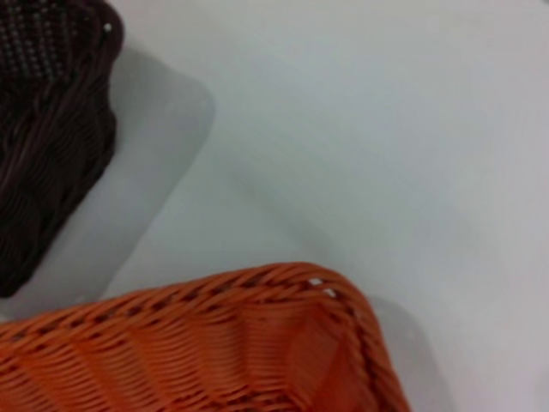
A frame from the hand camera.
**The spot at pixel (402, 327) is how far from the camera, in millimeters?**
I'd say 290 millimeters.

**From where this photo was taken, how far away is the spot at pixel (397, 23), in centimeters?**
About 39.7 centimeters.

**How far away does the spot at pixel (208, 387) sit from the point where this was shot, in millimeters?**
It's 257 millimeters away.

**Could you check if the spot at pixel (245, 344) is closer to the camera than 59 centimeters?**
yes

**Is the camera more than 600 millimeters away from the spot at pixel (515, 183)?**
no

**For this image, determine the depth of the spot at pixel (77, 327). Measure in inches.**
I'd estimate 8.7 inches.

